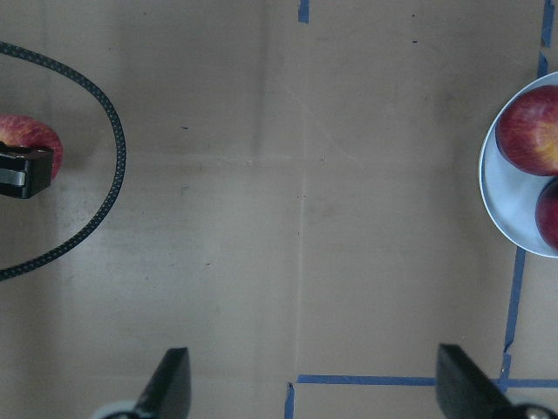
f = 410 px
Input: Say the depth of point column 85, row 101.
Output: 15.6 in
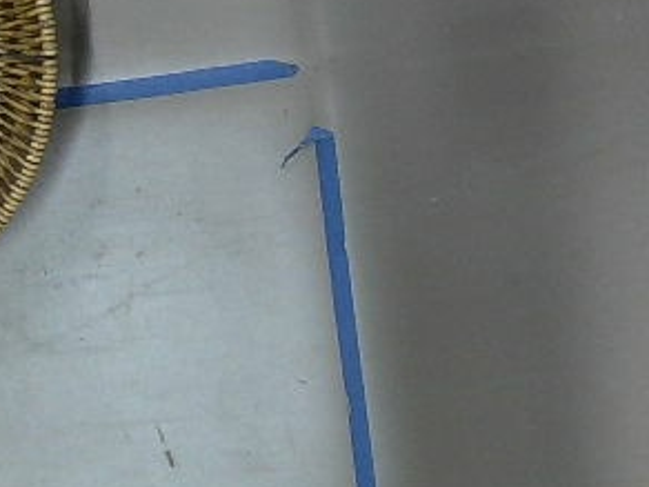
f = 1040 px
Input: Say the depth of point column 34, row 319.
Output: 20.8 in
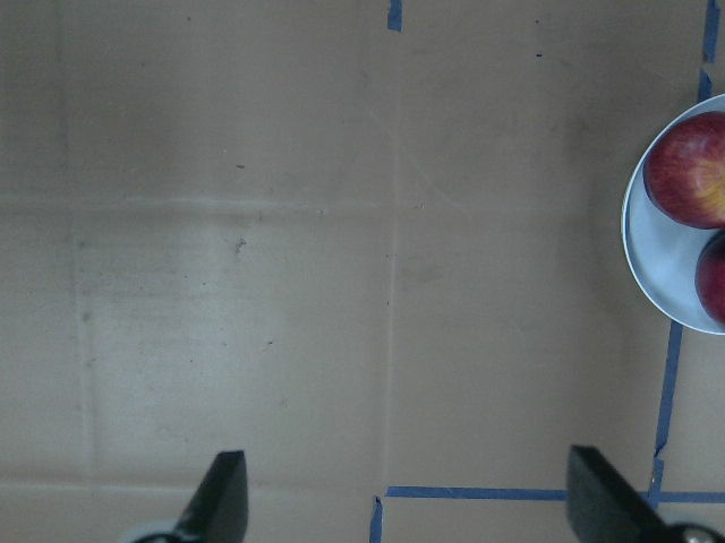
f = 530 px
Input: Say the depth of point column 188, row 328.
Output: 16.6 in
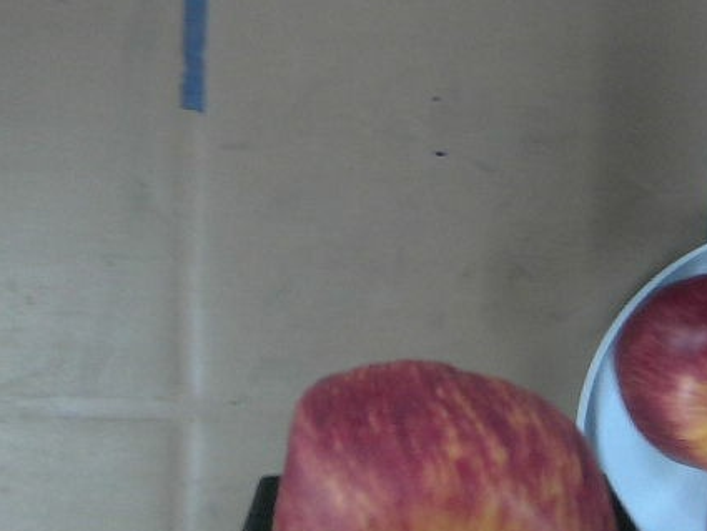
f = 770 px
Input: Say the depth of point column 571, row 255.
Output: 13.4 in
